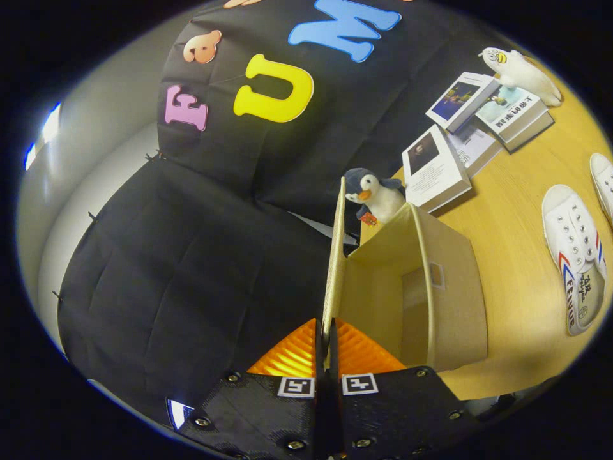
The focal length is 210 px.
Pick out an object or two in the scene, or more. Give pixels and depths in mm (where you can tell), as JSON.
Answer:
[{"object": "storage box", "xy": [418, 287], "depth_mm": 394}, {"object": "desk", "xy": [514, 269]}, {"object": "lid", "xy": [334, 269]}, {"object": "penguin toy", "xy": [376, 191], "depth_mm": 519}]

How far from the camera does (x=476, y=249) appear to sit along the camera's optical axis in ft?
0.962

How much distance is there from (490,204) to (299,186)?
2.828 feet

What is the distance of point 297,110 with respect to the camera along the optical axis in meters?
0.688

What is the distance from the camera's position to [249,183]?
107.8 cm

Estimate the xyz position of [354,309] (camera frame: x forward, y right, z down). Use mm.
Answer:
(365, 90, 173)

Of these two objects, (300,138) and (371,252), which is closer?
(371,252)

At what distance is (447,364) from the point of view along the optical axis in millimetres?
140

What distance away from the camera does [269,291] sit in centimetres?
88.9

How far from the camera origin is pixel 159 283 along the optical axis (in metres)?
0.668

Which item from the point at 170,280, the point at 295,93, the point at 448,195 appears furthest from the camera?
the point at 170,280

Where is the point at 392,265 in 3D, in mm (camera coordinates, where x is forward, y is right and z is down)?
(430, 189, 89)

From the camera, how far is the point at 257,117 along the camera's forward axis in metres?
0.740

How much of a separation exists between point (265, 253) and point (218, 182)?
0.523m

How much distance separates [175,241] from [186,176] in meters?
0.449

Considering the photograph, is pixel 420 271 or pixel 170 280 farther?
pixel 170 280

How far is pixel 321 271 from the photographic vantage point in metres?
1.054

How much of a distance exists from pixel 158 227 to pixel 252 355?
75.5 centimetres
